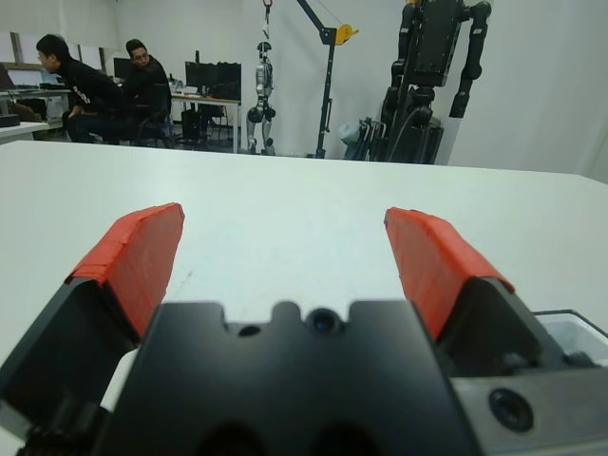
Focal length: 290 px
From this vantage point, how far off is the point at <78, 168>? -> About 46.4 cm
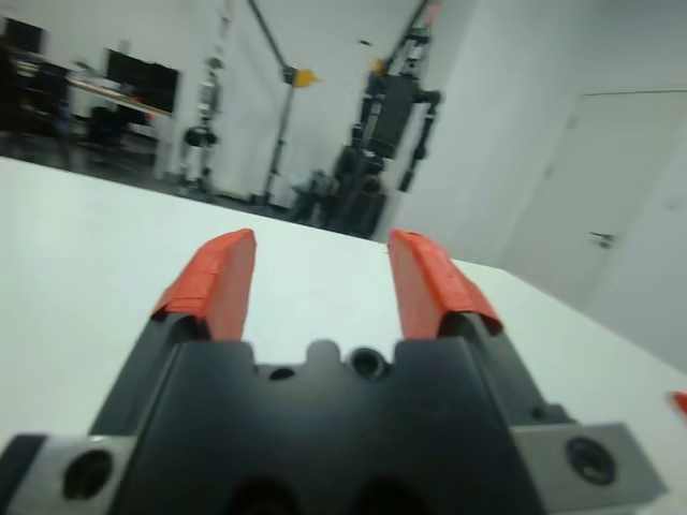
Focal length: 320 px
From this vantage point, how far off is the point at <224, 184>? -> About 307.6 cm
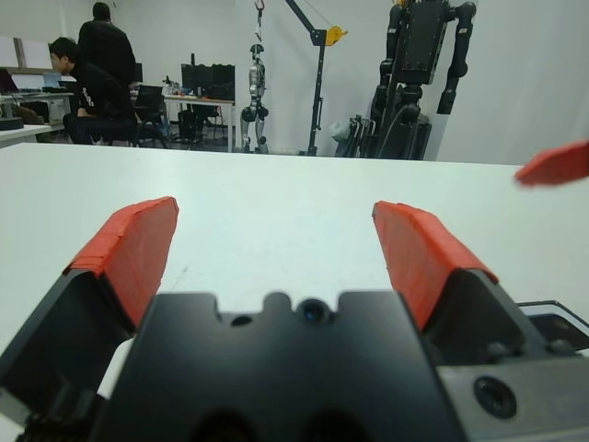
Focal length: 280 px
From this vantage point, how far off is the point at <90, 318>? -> About 7.1 cm
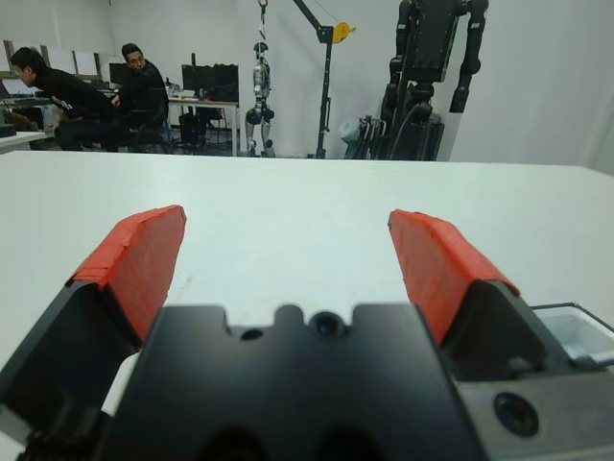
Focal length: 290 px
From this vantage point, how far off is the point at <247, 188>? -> About 45.0 cm
